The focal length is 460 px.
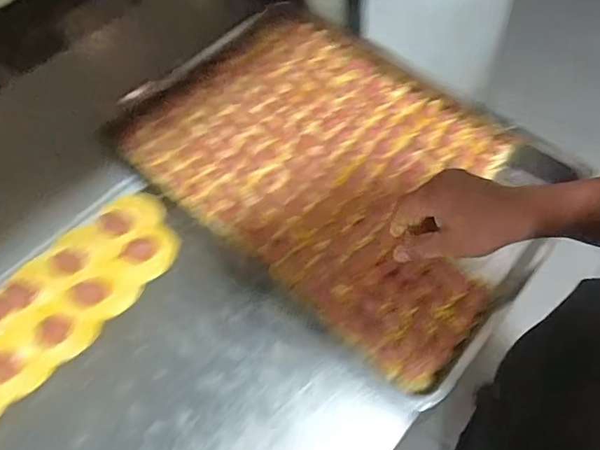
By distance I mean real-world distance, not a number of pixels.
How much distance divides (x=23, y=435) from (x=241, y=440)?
0.759 ft

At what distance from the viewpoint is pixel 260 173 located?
2.084 ft

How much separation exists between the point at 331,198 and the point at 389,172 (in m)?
0.087

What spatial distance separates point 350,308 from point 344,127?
26.8 centimetres

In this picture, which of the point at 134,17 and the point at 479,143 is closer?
the point at 479,143

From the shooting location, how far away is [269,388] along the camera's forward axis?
528 mm

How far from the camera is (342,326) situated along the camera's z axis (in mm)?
511

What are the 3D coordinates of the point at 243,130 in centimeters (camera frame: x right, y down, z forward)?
(-7.6, -13.4, 67.5)

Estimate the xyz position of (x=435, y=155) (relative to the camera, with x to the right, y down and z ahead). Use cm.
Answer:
(18.9, -9.6, 61.1)

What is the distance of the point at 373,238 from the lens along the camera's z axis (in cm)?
56.4

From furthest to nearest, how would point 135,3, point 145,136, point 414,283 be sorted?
point 135,3
point 145,136
point 414,283

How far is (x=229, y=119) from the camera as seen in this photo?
0.685m

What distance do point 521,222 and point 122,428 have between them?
1.554ft

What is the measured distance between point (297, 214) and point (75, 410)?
1.079ft

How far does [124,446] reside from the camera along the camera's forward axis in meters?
0.524

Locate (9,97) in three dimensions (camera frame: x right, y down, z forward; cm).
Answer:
(-56.6, -25.3, 101.9)

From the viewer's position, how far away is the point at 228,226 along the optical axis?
23.55 inches

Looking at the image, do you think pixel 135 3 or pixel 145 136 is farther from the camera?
pixel 135 3

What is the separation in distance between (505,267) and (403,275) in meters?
0.118

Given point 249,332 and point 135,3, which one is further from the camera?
point 135,3

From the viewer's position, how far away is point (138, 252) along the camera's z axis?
0.632 metres

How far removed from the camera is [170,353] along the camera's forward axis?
1.869 ft

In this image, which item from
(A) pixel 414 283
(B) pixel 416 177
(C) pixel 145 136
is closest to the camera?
(A) pixel 414 283
